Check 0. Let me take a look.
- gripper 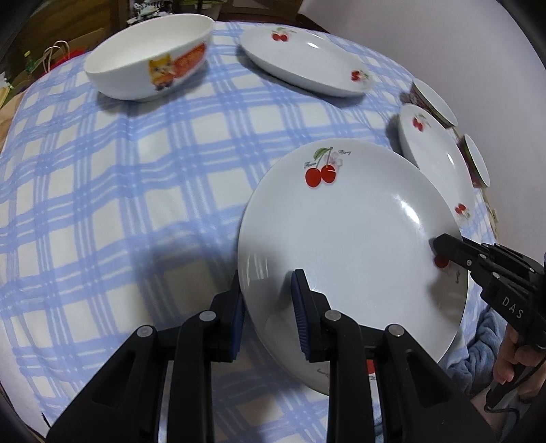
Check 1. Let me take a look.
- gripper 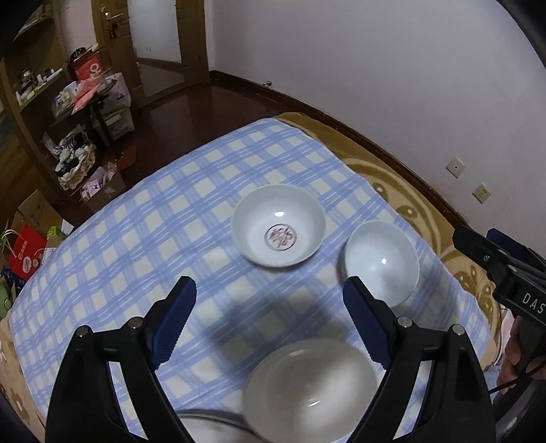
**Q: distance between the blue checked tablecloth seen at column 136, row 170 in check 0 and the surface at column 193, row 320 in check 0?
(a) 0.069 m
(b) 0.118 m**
(b)

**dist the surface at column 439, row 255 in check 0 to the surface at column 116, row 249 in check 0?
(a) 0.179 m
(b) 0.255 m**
(b)

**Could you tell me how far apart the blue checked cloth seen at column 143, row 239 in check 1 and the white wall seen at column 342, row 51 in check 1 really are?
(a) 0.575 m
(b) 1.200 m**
(b)

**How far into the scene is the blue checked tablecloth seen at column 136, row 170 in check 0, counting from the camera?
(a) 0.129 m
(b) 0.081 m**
(a)

